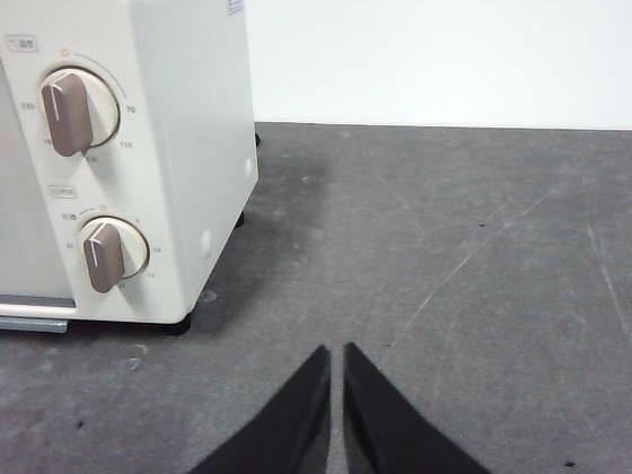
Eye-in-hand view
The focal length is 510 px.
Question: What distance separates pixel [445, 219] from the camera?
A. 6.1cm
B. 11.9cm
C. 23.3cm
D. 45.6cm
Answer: D.

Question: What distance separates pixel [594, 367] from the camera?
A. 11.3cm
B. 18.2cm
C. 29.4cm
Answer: C.

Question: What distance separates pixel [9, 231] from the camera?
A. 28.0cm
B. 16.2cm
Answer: A.

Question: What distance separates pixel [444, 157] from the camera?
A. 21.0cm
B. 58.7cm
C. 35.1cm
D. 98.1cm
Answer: B.

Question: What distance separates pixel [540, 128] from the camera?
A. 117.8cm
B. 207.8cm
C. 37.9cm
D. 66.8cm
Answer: D.

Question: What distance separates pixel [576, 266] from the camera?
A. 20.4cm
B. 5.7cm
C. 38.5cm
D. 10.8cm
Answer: C.

